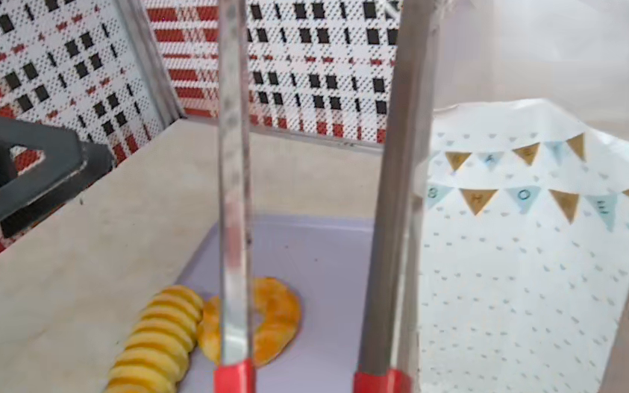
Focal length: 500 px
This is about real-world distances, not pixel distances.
distance from the spot at pixel (154, 63) to the spot at pixel (146, 241): 39 cm.
the spot at pixel (33, 19) range from camera: 76 cm.
farther item, the spot at pixel (146, 241) vs the spot at pixel (471, 129): The spot at pixel (146, 241).
